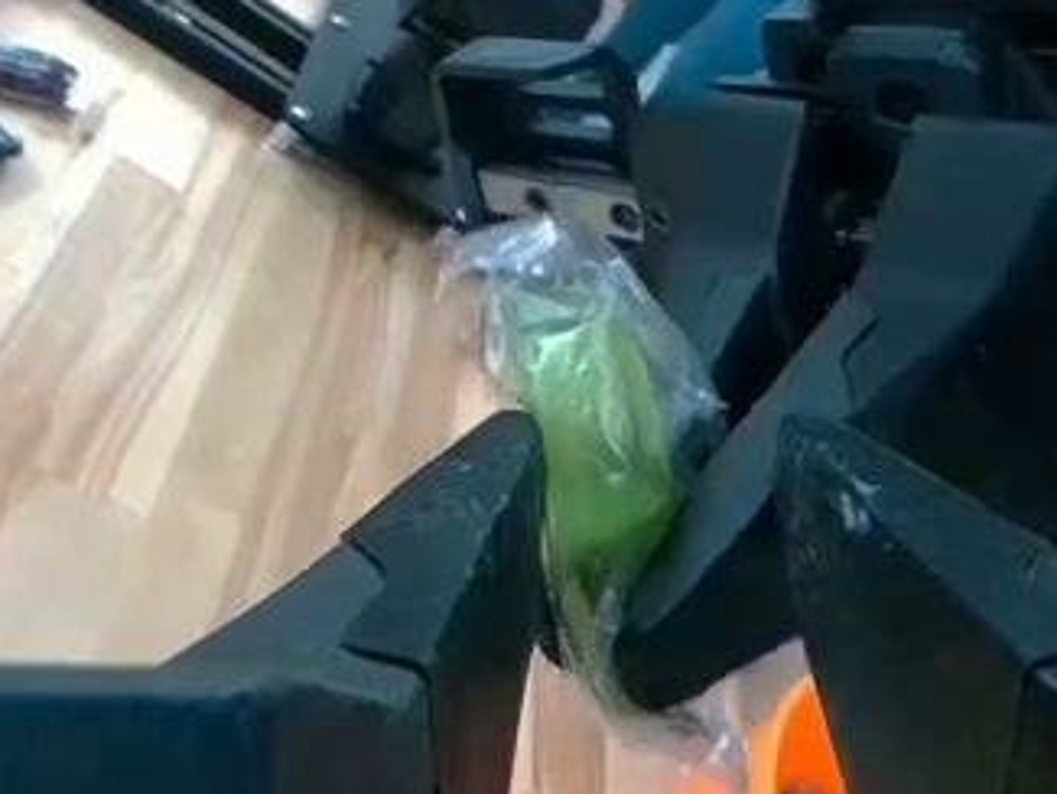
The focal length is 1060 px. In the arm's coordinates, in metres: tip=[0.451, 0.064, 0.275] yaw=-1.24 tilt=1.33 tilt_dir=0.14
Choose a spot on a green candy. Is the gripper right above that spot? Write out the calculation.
Green candy: at (603, 440)
Where the gripper would land: (636, 493)
Gap right in the image ≈ -0.006 m
Gap up in the image ≈ 0.003 m
Image right, in the arm's axes = (cos(yaw), sin(yaw)) = (cos(-1.24), sin(-1.24)) = (0.325, -0.946)
Image up, in the arm's axes = (-sin(yaw), cos(yaw)) = (0.946, 0.325)
Move = gap right · image right + gap up · image up = -0.006 · (0.325, -0.946) + 0.003 · (0.946, 0.325) = (0.001, 0.007) m
Target = tip + move = (0.451, 0.064) + (0.001, 0.007) = (0.452, 0.071) m
Length of the move = √(0.001² + 0.007²) = 0.007 m
Lined up (within 0.02 m)? 0.007 < 0.02, so yes
